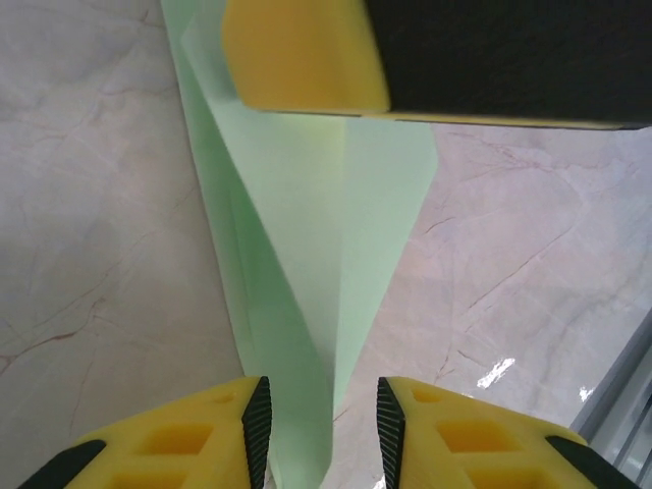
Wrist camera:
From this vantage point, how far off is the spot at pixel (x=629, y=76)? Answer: 0.04 m
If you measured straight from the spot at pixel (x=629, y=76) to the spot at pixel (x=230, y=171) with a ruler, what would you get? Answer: 0.09 m
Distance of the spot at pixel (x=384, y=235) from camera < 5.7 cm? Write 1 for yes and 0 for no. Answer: 0
